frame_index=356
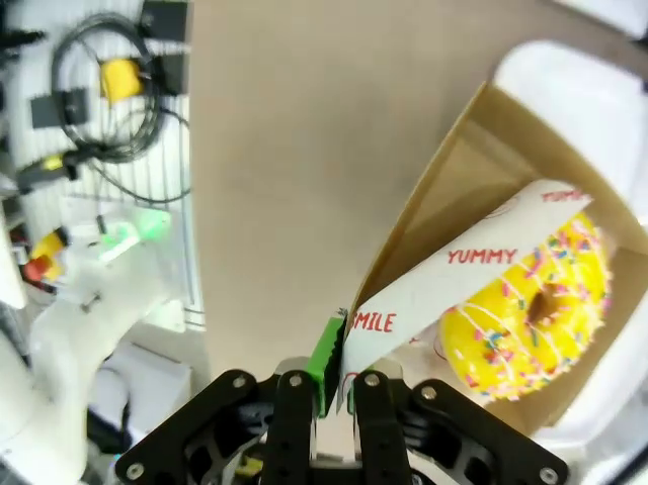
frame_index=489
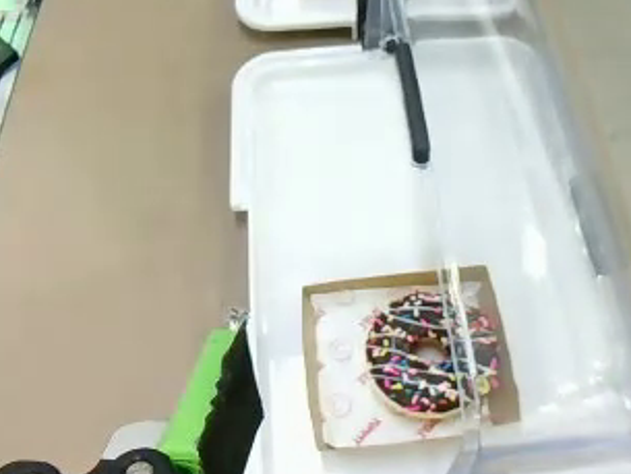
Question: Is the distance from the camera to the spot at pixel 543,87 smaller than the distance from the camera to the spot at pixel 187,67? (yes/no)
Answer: Yes.

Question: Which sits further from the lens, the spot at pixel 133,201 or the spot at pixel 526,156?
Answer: spot at pixel 133,201

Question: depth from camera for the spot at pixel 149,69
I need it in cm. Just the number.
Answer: 75.9

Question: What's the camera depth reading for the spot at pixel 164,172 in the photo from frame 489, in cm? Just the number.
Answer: 68.7

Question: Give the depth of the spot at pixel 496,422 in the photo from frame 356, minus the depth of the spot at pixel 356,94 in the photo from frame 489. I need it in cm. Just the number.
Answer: -62.2

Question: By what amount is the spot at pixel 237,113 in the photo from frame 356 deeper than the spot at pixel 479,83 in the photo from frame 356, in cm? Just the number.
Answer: 4.6

